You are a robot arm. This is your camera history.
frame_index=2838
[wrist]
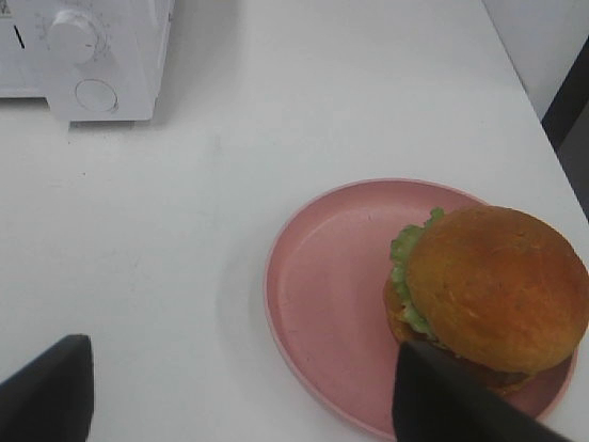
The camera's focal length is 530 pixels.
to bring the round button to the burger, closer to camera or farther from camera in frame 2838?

Closer

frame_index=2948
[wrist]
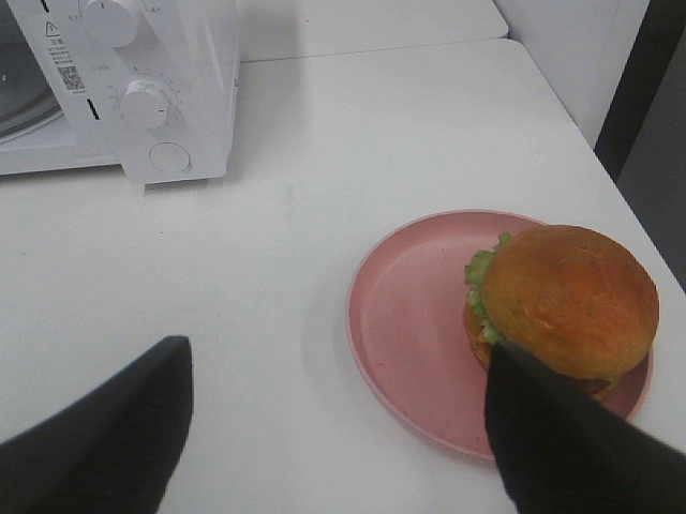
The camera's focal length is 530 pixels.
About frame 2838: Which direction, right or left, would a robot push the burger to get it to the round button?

Left

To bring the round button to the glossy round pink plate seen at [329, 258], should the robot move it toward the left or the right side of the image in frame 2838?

Right

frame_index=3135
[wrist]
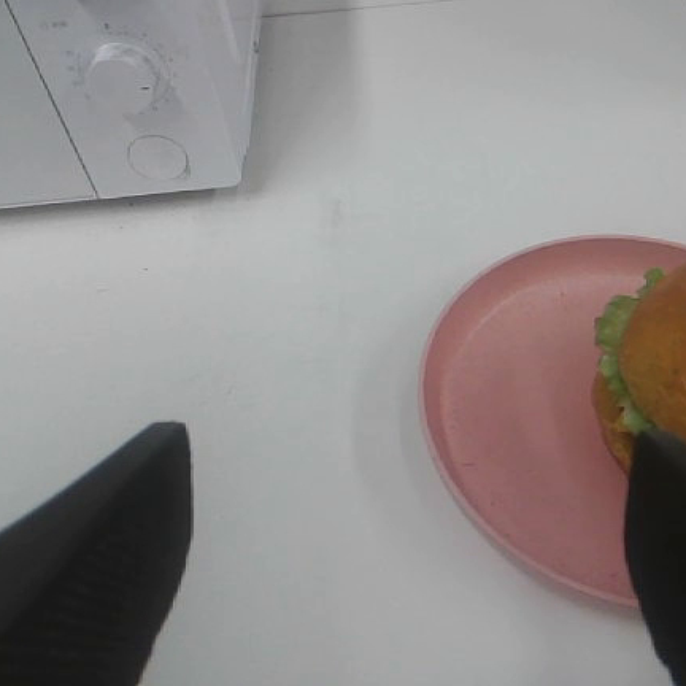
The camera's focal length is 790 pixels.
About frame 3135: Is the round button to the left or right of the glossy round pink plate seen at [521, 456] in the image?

Left

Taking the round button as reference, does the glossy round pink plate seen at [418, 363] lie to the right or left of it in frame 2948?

Right

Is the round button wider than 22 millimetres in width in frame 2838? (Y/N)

Y

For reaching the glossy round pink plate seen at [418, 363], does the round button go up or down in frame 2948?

Down

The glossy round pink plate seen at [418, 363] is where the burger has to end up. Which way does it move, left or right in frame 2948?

Left

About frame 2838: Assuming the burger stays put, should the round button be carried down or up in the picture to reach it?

Down

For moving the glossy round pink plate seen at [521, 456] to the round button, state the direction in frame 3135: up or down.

Up

